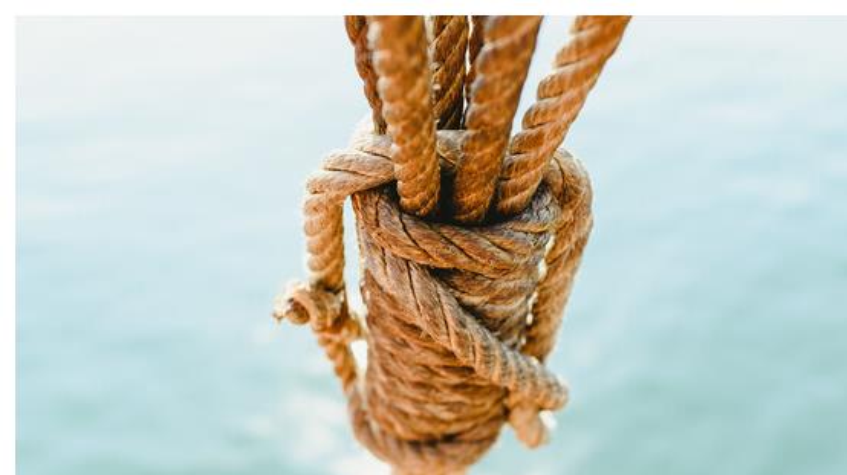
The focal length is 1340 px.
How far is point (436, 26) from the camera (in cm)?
63.6
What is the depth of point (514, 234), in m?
0.645
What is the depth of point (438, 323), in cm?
65.7
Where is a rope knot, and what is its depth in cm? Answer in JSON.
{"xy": [442, 306], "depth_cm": 65.6}
